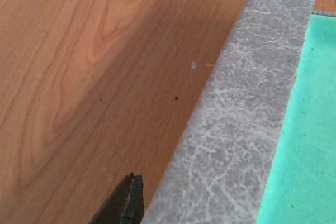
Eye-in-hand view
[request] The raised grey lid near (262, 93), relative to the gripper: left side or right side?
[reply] Right for the raised grey lid near (262, 93).
